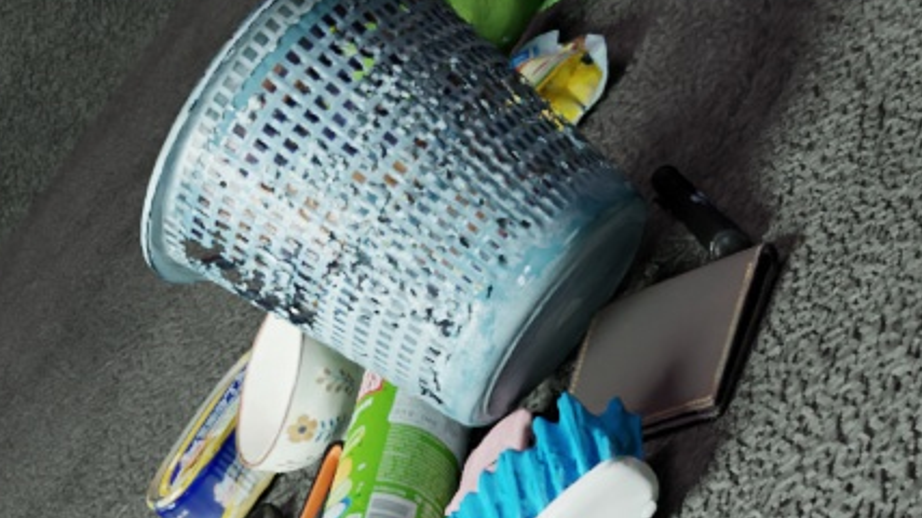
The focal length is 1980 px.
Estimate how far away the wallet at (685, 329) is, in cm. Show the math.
Edges: (569, 392), (773, 249)
Physical span: about 12.2 cm
Span in pixels = sqrt((773 - 569)^2 + (392 - 249)^2) = 249 px
Distance from the camera = focal length * physical span / span in pixels = 1980 * 12.2 / 249 = 97.0 cm
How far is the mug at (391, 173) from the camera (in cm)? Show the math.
Edges: (308, 170), (452, 169)
Physical span: about 9.5 cm
Span in pixels = sqrt((452 - 308)^2 + (170 - 169)^2) = 144 px
Distance from the camera = focal length * physical span / span in pixels = 1980 * 9.5 / 144 = 130.6 cm
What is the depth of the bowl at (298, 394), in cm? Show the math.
Edges: (313, 338), (263, 474)
Physical span: about 9.4 cm
Span in pixels = sqrt((313 - 263)^2 + (474 - 338)^2) = 145 px
Distance from the camera = focal length * physical span / span in pixels = 1980 * 9.4 / 145 = 128.4 cm
